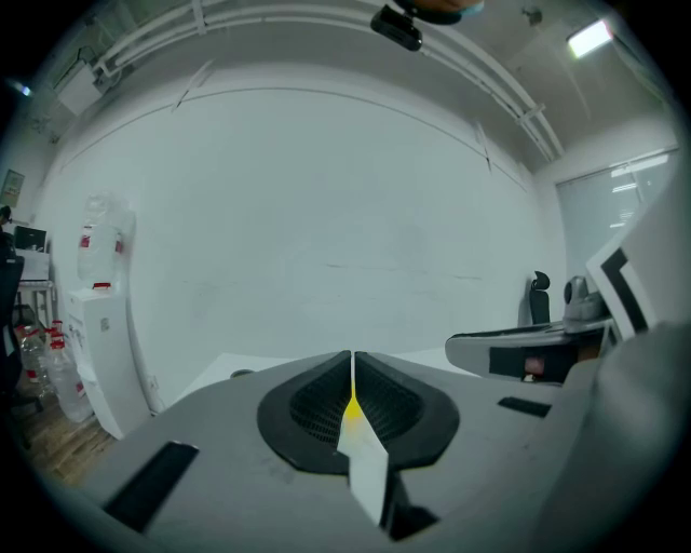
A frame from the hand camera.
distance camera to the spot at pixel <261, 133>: 60.5 centimetres.
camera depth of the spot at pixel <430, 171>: 80.4 centimetres.
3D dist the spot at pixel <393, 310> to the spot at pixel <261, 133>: 109.4 centimetres.
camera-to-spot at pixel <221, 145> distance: 56.1 centimetres.
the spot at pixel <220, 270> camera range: 57.4 centimetres.
